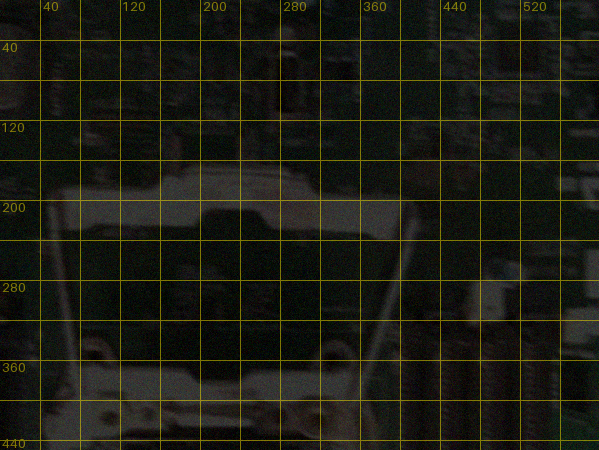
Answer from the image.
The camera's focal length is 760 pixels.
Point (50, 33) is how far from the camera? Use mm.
176
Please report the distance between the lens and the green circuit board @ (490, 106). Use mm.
189
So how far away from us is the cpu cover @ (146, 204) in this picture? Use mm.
122
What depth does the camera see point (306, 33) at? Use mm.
185
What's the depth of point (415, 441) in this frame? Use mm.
176
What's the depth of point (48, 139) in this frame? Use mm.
174
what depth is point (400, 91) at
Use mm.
187
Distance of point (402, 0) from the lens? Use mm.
189
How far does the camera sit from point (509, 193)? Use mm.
188
